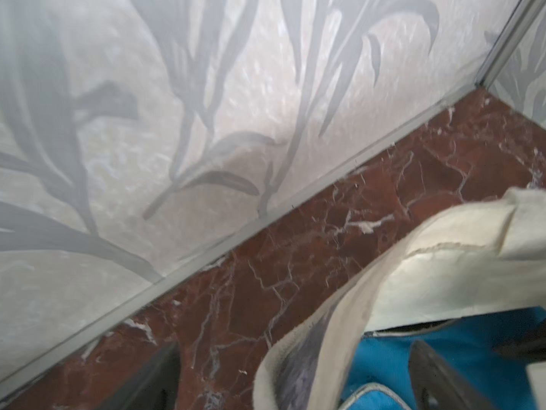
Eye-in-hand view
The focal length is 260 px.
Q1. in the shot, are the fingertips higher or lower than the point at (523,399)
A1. higher

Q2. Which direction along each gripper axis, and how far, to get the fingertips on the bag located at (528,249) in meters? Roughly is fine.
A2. 0.13 meters right, 0.00 meters up and 0.06 meters forward

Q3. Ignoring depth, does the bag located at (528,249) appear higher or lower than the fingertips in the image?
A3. higher

